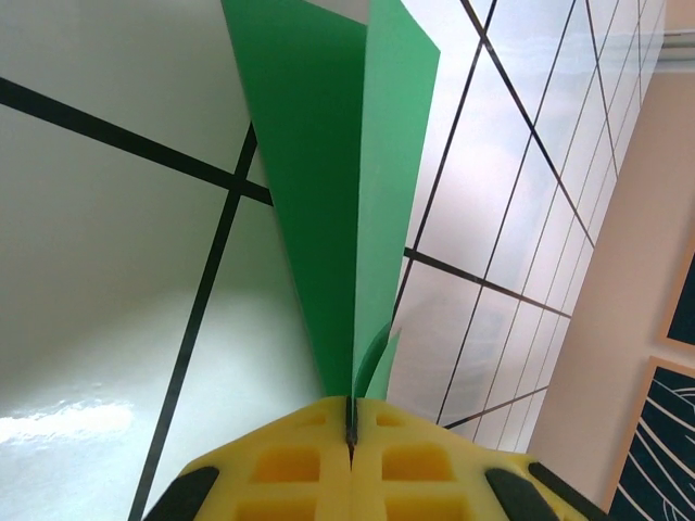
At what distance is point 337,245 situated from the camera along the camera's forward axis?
0.138 metres

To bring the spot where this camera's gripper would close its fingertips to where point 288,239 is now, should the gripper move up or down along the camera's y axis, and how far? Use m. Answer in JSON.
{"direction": "up", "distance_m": 0.041}

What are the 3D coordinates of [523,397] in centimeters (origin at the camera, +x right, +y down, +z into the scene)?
(19.8, 15.0, 47.4)

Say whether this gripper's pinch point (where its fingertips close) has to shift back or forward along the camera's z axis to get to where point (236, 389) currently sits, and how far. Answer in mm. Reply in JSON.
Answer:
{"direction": "forward", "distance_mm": 33}

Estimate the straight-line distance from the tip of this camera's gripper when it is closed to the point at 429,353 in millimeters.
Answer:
146

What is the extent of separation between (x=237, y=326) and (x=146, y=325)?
0.027 meters

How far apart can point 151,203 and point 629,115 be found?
60.8cm

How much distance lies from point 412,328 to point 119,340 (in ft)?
0.459

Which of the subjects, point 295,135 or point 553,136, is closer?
point 295,135

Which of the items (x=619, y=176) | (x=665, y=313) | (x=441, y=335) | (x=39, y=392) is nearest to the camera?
(x=39, y=392)

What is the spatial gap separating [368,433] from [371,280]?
0.283 feet

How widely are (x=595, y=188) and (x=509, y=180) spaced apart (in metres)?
0.292

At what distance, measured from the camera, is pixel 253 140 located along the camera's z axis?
0.108 meters

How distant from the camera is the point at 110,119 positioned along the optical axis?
81 millimetres

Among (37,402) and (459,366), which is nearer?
(37,402)

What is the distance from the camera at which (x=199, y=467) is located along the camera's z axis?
6.4 centimetres

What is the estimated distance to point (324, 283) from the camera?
0.139 meters

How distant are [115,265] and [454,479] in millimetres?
76

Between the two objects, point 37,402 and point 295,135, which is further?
point 295,135

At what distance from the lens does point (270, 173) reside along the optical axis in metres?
0.113

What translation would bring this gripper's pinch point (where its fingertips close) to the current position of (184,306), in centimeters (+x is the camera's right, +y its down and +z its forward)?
(-4.1, -2.3, 1.1)

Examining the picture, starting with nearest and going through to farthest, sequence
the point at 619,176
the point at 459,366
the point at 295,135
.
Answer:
the point at 295,135 < the point at 459,366 < the point at 619,176

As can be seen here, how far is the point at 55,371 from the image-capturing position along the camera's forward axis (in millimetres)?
86

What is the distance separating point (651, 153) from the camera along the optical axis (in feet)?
2.040

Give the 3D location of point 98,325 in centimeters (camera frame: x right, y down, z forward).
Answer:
(-5.2, 1.3, 9.0)

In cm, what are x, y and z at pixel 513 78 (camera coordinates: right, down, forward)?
(8.8, -9.7, 22.3)

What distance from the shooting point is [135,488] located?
0.354 feet
